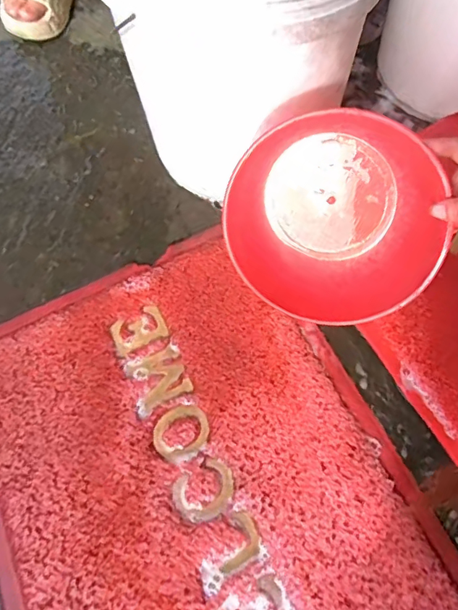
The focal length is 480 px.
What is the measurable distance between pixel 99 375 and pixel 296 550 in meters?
0.272

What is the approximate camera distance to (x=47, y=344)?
594 millimetres

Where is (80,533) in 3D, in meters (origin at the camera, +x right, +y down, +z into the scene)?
(-0.135, 0.208, 0.523)

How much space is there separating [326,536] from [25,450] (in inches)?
12.44

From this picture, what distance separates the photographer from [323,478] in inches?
20.71

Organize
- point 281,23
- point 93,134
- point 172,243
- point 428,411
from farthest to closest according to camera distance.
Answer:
1. point 93,134
2. point 172,243
3. point 428,411
4. point 281,23

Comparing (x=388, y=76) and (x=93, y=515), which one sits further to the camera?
(x=388, y=76)

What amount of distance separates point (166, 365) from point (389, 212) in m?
0.307

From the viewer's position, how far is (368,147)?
0.441m

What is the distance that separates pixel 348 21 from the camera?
39.2 centimetres

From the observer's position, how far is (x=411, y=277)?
0.413 m

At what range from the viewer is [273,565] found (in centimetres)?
50.7

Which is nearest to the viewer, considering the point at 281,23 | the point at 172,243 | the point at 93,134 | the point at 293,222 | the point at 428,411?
the point at 281,23

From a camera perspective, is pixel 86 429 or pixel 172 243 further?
pixel 172 243

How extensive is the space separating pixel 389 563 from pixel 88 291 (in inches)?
17.25

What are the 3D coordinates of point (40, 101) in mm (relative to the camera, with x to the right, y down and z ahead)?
(-297, -328, 758)

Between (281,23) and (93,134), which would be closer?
(281,23)

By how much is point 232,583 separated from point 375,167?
1.371 feet

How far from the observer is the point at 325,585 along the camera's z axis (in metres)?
0.494

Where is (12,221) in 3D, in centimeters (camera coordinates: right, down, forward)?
(-28.8, -11.9, 67.8)

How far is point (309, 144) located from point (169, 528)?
1.304 ft

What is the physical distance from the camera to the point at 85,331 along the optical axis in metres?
0.598

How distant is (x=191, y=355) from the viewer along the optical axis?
580 mm
